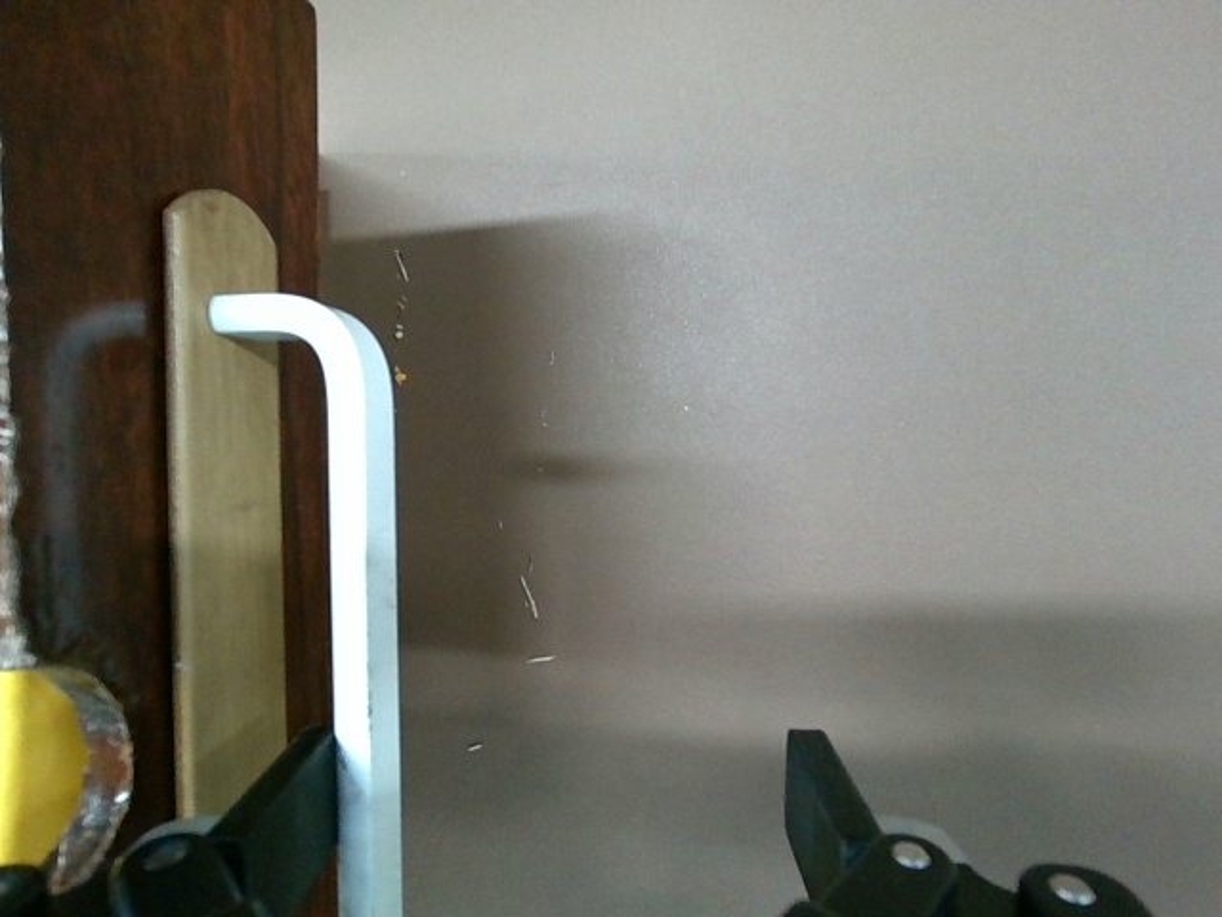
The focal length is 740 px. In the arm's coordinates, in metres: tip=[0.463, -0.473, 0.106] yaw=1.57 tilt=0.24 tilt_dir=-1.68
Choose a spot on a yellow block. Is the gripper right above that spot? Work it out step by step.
Yellow block: pixel (37, 780)
Spot straight below the gripper: (664, 611)
Error right in the picture ≈ -0.072 m
Error up in the picture ≈ 0.016 m (as if seen from straight overhead; perspective puts the point's pixel below the landing spot)
Picture right, in the arm's axes = (cos(yaw), sin(yaw)) = (cos(1.57), sin(1.57)) = (0.001, 1.000)
Picture up, in the arm's axes = (-sin(yaw), cos(yaw)) = (-1.000, 0.001)
Move = error right * picture right + error up * picture up = -0.072 * (0.001, 1.000) + 0.016 * (-1.000, 0.001) = (-0.016, -0.072) m
New position = tip + move = (0.463, -0.473) + (-0.016, -0.072) = (0.447, -0.545) m
Length of the move = sqrt((-0.016)^2 + (-0.072)^2) = 0.074 m
Lined up (within 0.02 m)? 0.074 >= 0.02, so no
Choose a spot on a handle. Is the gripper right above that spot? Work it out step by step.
Handle: pixel (365, 614)
Spot straight below the gripper: (664, 611)
Error right in the picture ≈ -0.028 m
Error up in the picture ≈ 0.038 m
Picture right, in the arm's axes = (cos(yaw), sin(yaw)) = (cos(1.57), sin(1.57)) = (0.001, 1.000)
Picture up, in the arm's axes = (-sin(yaw), cos(yaw)) = (-1.000, 0.001)
Move = error right * picture right + error up * picture up = -0.028 * (0.001, 1.000) + 0.038 * (-1.000, 0.001) = (-0.038, -0.028) m
New position = tip + move = (0.463, -0.473) + (-0.038, -0.028) = (0.425, -0.501) m
Length of the move = sqrt((-0.038)^2 + (-0.028)^2) = 0.047 m
Lined up (within 0.02 m)? 0.047 >= 0.02, so no
